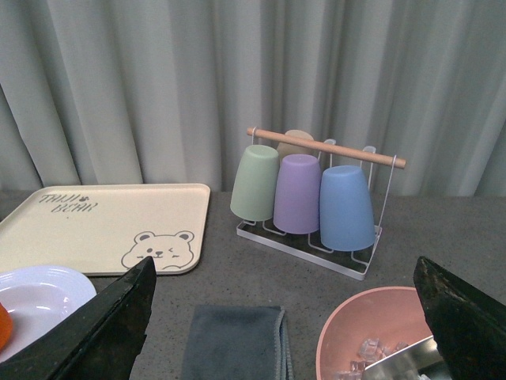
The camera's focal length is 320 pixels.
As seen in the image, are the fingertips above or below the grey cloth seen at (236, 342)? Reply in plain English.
In the image, the fingertips are above the grey cloth seen at (236, 342).

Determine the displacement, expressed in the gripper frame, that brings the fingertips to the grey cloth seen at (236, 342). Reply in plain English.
Estimate: 2.9 centimeters to the left, 27.6 centimeters down and 16.2 centimeters forward.

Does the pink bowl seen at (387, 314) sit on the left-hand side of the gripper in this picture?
no

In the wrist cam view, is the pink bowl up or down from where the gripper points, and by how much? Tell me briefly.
Target offset 21.3 centimeters down.

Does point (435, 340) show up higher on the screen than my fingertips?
No.

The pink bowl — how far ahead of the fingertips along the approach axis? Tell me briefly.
About 15.3 centimeters.

